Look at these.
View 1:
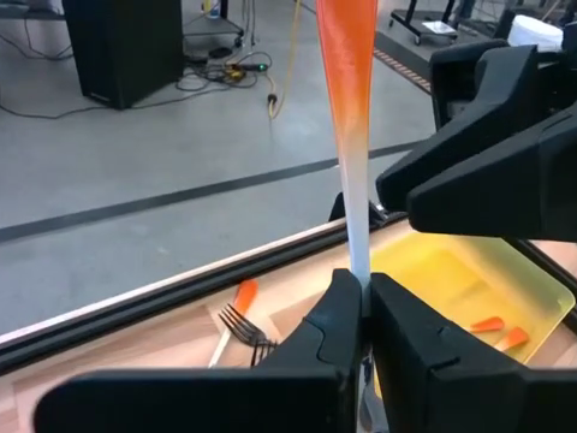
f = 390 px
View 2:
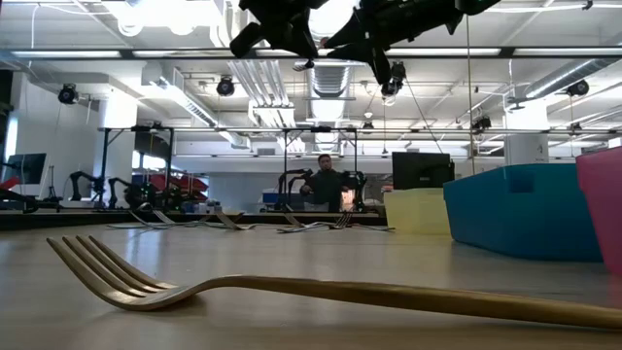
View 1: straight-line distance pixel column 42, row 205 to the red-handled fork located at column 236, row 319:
156.6 cm
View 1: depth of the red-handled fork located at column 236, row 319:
42.3 cm
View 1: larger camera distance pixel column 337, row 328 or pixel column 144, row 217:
pixel column 144, row 217
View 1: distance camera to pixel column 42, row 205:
167.2 cm
